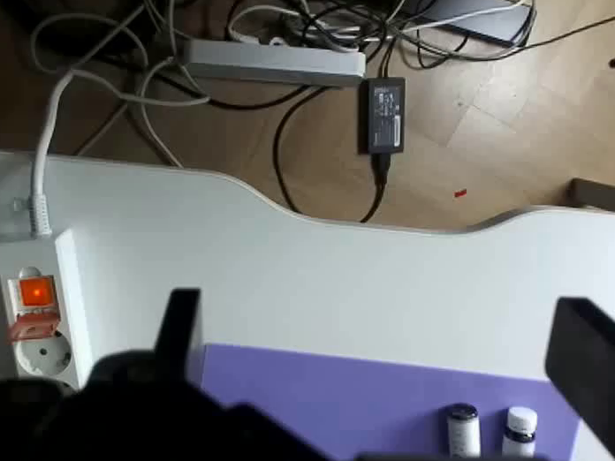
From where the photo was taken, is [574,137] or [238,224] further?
[574,137]

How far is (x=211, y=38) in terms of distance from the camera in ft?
3.82

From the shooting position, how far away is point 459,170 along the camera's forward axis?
1292mm

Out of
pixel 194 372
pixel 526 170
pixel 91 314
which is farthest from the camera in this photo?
pixel 526 170

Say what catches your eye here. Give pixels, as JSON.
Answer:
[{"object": "clear red cover", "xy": [34, 326]}]

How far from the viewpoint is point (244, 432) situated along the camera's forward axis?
0.09 metres

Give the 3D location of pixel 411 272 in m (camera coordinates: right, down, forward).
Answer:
(0.082, 0.034, 0.526)

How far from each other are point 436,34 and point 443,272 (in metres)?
0.81

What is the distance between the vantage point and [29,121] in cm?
114.9

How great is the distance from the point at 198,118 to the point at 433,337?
0.79 metres

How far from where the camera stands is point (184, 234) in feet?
1.63

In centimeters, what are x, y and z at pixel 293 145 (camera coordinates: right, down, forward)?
(-2.8, -16.2, 124.0)

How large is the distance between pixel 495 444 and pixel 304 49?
76.1 cm

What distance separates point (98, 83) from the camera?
116.8 cm

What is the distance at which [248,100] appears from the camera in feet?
3.98

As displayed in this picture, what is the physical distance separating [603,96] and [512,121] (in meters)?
0.18

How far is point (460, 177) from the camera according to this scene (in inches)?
50.95

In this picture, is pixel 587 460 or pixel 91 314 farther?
pixel 587 460
